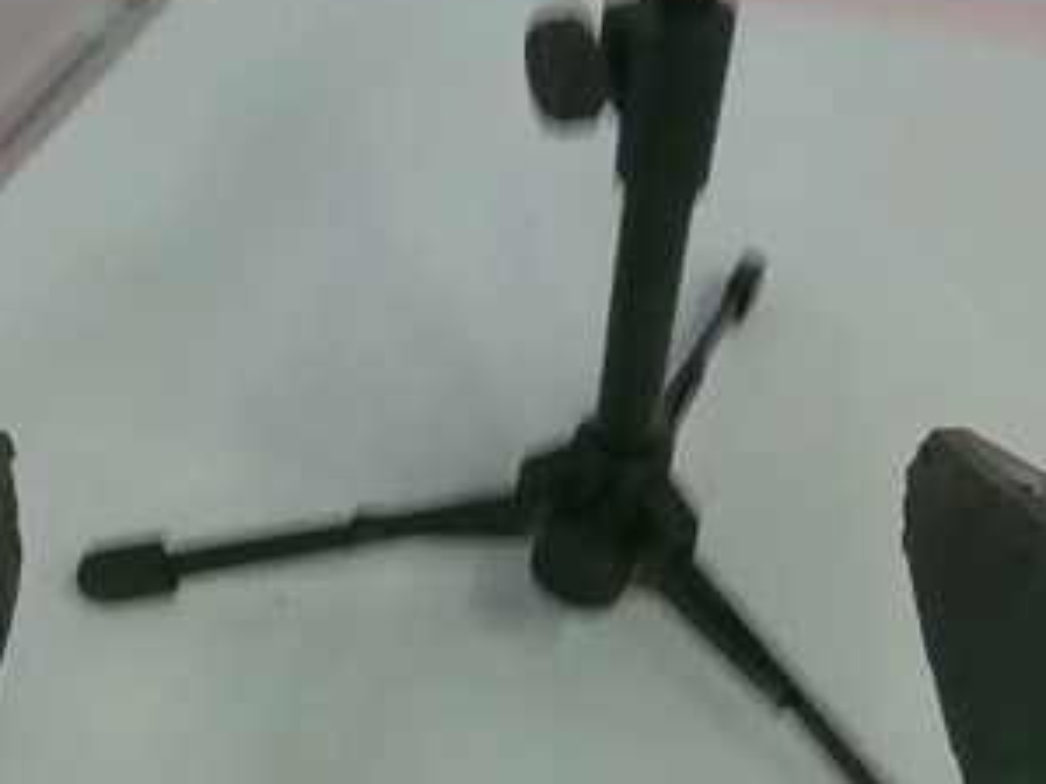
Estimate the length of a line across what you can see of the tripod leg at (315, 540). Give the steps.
Real size ≈ 10.6 cm
Edges: (77, 579), (529, 505)
Size in pixels = √((529 - 77)² + (579 - 505)²) = 458 px
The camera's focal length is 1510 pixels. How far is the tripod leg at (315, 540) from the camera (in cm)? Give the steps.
Distance = focal length · real size / size in pixels = 1510 · 10.6 / 458 = 34.9 cm
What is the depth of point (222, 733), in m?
0.33
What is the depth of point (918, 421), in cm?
41.6
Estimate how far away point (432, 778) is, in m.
0.32
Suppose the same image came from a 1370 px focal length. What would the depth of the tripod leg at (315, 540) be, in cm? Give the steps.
Distance = focal length · real size / size in pixels = 1370 · 10.6 / 458 = 31.7 cm
